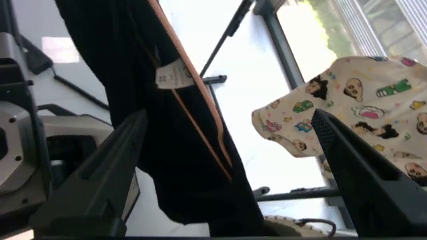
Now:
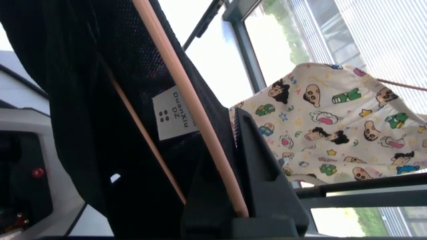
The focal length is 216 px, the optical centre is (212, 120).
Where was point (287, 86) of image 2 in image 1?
[326, 81]
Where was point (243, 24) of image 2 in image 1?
[275, 16]
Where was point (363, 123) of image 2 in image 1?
[415, 116]
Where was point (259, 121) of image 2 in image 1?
[297, 117]
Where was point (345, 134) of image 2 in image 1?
[393, 128]
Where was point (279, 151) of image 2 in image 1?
[320, 147]
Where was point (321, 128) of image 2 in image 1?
[365, 122]
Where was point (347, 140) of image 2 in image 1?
[396, 134]
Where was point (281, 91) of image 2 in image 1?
[319, 87]
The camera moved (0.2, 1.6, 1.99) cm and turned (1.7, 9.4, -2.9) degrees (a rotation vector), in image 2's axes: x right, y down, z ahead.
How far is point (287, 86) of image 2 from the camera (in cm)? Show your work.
Same point in image 1: (326, 81)
Lens distortion: small
Without the rotation = (326, 81) rotated by (-1.7, -9.4, 2.9) degrees = (285, 95)
Parallax in y = 95 - 86 = 9 px, too small to triangulate
Depth ~ 45.9 cm
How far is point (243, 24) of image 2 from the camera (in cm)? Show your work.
Same point in image 1: (275, 16)
Lens distortion: small
Without the rotation = (275, 16) rotated by (-1.7, -9.4, 2.9) degrees = (242, 29)
Parallax in y = 29 - 24 = 5 px, too small to triangulate
Depth ~ 159.8 cm
